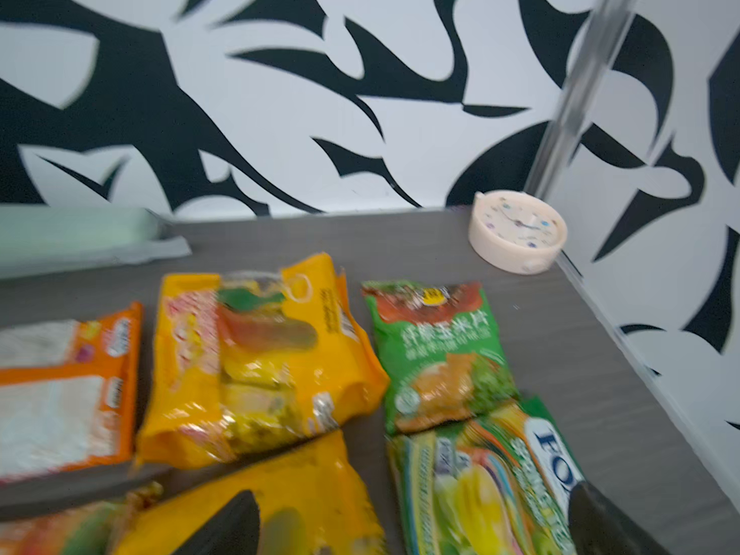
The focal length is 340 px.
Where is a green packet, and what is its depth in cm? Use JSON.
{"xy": [487, 473], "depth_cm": 24.2}
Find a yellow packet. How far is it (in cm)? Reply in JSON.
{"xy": [268, 370], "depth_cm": 24.5}
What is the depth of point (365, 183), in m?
0.49
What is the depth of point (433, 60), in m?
0.41
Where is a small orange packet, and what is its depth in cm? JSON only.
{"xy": [43, 381], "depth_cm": 25.0}
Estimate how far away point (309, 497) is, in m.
0.19
